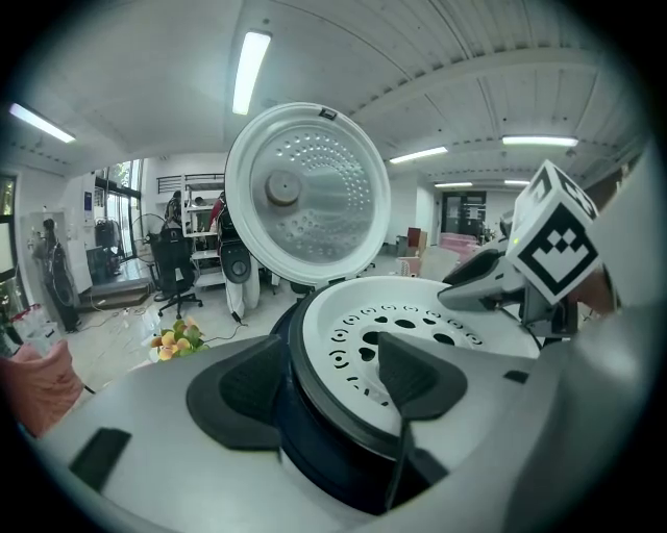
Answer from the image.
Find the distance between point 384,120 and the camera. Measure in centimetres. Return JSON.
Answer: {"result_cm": 205.0}
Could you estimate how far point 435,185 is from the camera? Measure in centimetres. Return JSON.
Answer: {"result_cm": 492.7}
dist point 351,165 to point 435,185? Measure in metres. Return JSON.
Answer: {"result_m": 6.621}
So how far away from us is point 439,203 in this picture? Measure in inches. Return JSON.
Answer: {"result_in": 214.4}
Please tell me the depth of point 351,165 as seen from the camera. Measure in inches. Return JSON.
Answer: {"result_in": 9.3}
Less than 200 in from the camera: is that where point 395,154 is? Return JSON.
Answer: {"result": true}
